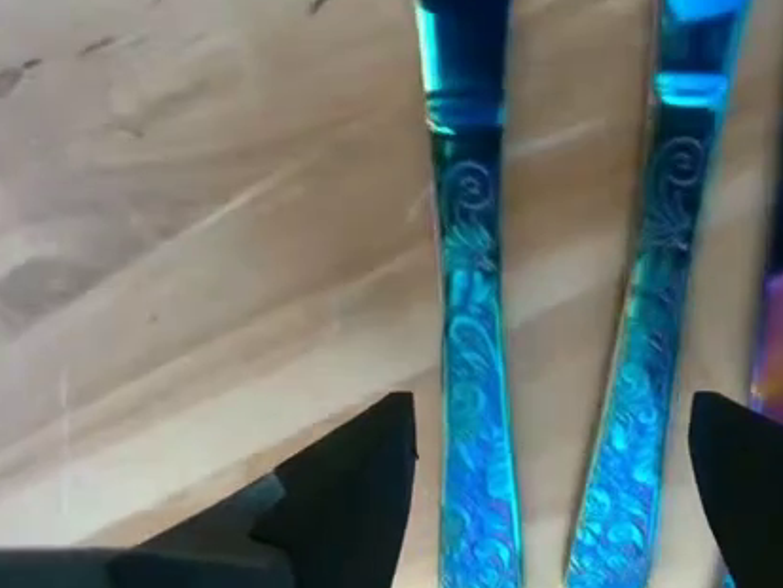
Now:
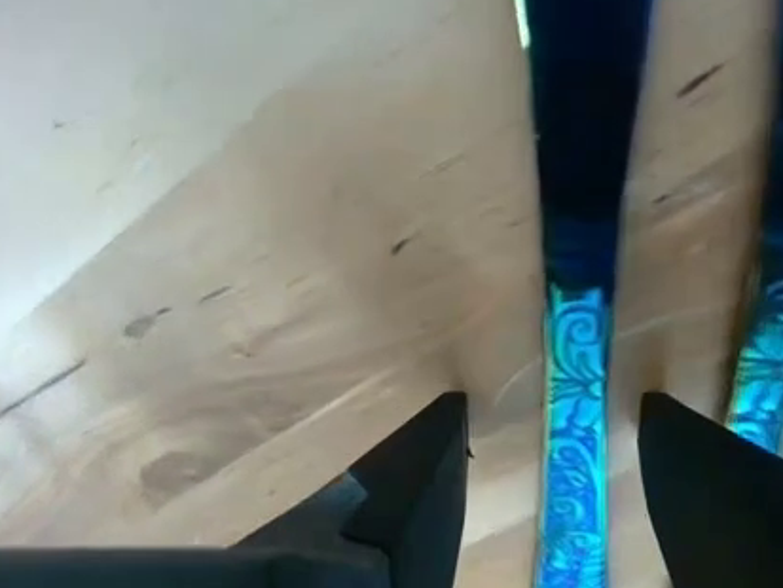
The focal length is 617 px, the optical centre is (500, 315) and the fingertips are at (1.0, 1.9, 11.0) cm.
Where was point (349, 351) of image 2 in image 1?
[257, 136]
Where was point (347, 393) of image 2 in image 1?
[250, 191]
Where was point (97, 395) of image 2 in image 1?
out of view
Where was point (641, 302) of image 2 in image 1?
[547, 112]
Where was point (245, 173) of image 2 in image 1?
out of view
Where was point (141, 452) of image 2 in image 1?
out of view
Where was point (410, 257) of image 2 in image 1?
[332, 16]
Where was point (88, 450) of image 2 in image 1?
out of view
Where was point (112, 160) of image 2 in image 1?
out of view
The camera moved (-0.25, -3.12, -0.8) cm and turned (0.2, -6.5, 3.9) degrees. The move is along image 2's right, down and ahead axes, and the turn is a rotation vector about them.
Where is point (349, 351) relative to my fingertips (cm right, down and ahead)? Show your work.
Same point in image 1: (257, 136)
Lens distortion: small
Corrected for the turn = (257, 136) rotated by (-0.2, 6.5, -3.9) degrees = (324, 159)
Shift in y = 159 − 351 = -192 px
Pixels from centre = 159 − 315 = -156 px
Depth = (focal length × move down − pixels from centre × move ahead) / shift = (617 × (-3.12) − (-156) × (-0.8)) / (-192) = (-1925.04 − 124.8) / (-192) = -2049.84 / (-192) = 10.7 cm
Right of the camera = (x − centre x) × depth / focal length = (349 − 500) × 10.7 / 617 = -2.6 cm
Down from the camera = (y − centre y) × depth / focal length = (351 − 315) × 10.7 / 617 = 0.6 cm
Offset = (right, down, depth) − fingertips = (-2.6, 0.6, 10.7) − (1.0, 1.9, 11.0) = (-3.6, -1.3, -0.3) cm
Would closing now pinch that exact spot? maybe
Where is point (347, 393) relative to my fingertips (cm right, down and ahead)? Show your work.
Same point in image 1: (250, 191)
Lens distortion: small
Corrected for the turn = (250, 191) rotated by (-0.2, 6.5, -3.9) degrees = (321, 212)
Shift in y = 212 − 393 = -181 px
Pixels from centre = 212 − 315 = -103 px
Depth = (focal length × move down − pixels from centre × move ahead) / shift = (617 × (-3.12) − (-103) × (-0.8)) / (-181) = (-1925.04 − 82.4) / (-181) = -2007.44 / (-181) = 11.1 cm
Right of the camera = (x − centre x) × depth / focal length = (347 − 500) × 11.1 / 617 = -2.8 cm
Down from the camera = (y − centre y) × depth / focal length = (393 − 315) × 11.1 / 617 = 1.4 cm
Offset = (right, down, depth) − fingertips = (-2.8, 1.4, 11.1) − (1.0, 1.9, 11.0) = (-3.8, -0.5, 0.1) cm
Would closing now pinch that exact spot? maybe
